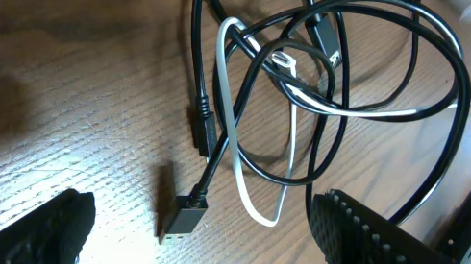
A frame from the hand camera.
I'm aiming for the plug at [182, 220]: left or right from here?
Should be left.

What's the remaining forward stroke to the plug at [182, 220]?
0.038 m along the approach axis.

